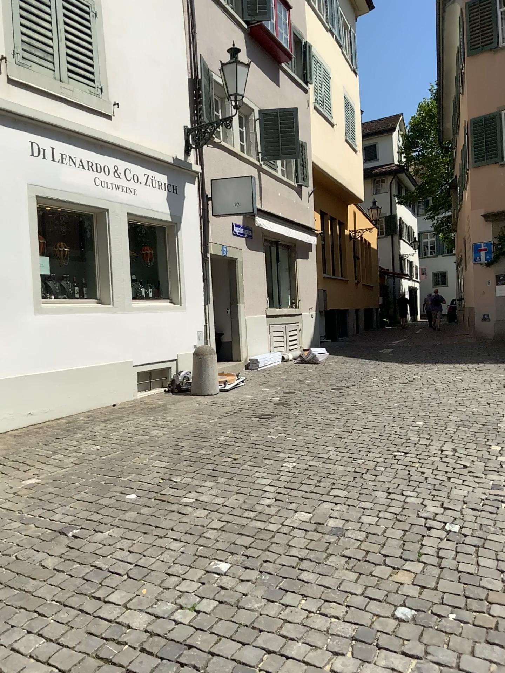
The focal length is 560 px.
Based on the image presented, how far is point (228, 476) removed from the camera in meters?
4.45

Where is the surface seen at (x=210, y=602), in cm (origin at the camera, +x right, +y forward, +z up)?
(-20, 258, -123)

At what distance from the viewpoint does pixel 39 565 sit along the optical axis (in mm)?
2986

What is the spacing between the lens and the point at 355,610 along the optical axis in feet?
8.21

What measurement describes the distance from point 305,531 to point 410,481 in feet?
3.87

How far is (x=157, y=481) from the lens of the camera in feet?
14.3

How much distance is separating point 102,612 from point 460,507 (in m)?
2.31

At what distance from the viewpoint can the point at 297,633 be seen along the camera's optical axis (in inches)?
92.4

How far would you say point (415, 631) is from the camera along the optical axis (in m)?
2.36

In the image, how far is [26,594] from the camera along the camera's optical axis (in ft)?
8.88

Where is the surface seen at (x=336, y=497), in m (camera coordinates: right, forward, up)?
(0.57, 3.86, -1.12)

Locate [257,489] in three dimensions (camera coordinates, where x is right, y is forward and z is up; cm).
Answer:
(3, 410, -113)

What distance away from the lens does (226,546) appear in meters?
3.13

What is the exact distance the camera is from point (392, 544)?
123 inches
